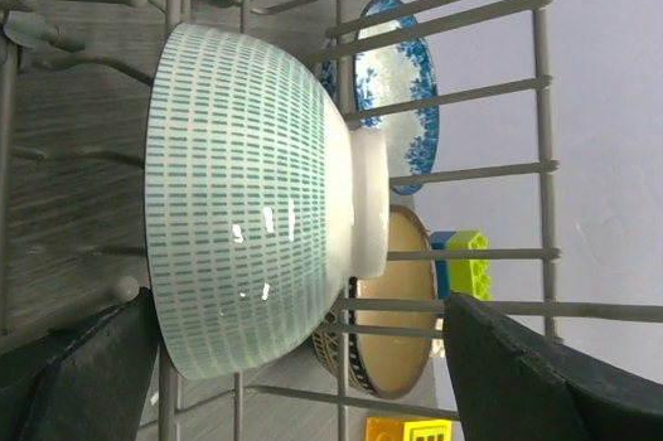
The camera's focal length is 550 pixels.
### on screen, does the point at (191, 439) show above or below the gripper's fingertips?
The point at (191, 439) appears below the gripper's fingertips in the picture.

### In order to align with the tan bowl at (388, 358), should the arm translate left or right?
From what I can see, right.

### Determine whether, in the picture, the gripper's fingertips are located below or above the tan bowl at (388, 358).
The gripper's fingertips appear above the tan bowl at (388, 358) in the picture.

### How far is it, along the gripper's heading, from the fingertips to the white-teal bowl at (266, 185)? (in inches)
Roughly 0.4 inches ahead of the tips.

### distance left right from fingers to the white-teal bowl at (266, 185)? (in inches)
Roughly 0.3 inches left for the white-teal bowl at (266, 185).

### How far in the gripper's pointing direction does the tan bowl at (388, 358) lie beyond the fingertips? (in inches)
About 2.7 inches, forward only.

